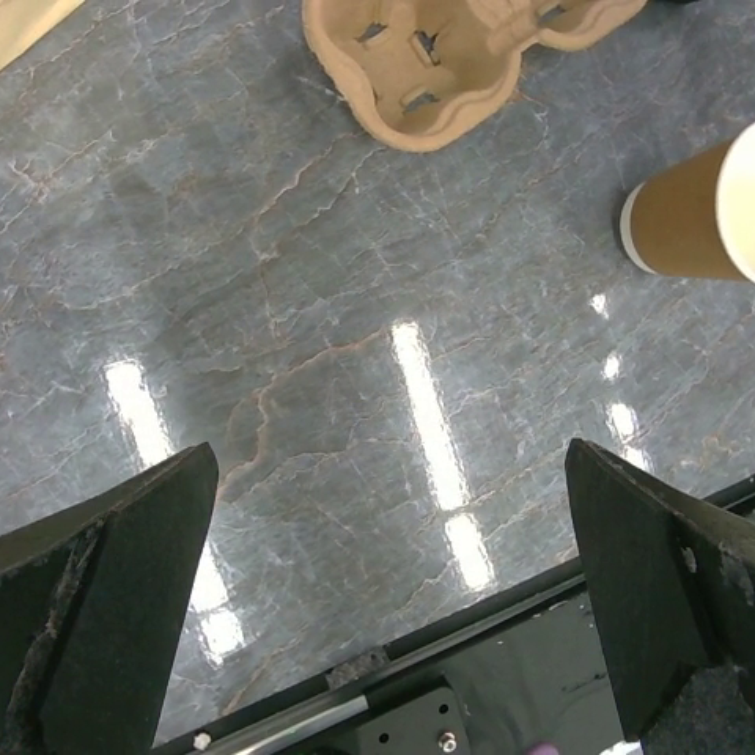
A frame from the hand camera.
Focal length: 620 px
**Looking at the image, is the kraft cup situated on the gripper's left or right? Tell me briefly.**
Right, that's it.

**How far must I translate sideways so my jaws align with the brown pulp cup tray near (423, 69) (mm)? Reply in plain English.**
18 millimeters right to line up with the brown pulp cup tray.

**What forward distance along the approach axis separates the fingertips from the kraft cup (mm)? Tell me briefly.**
Approx. 207 millimeters.

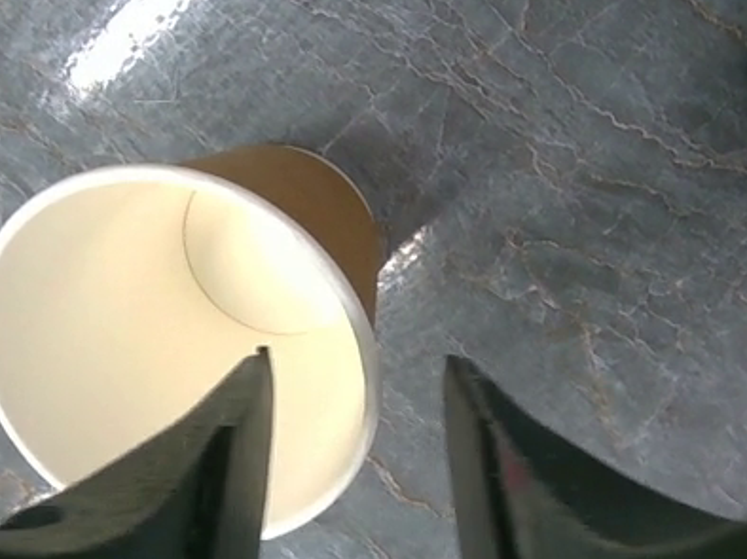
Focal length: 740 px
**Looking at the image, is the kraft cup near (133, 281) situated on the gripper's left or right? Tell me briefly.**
Left, that's it.

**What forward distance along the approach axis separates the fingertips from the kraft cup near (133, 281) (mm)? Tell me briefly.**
Approx. 47 millimeters.

